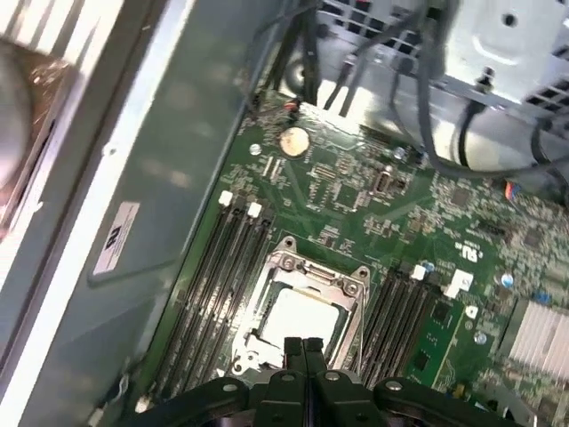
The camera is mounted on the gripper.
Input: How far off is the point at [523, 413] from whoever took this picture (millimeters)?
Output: It's roughly 185mm from the lens.
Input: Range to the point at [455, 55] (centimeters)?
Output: About 16.7cm.
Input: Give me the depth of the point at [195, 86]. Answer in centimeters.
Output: About 14.7cm from the camera.
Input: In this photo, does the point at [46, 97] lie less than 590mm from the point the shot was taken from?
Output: yep
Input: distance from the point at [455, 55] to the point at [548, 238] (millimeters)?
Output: About 160mm, straight-line.
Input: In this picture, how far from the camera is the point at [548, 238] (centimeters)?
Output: That's 24.5cm.
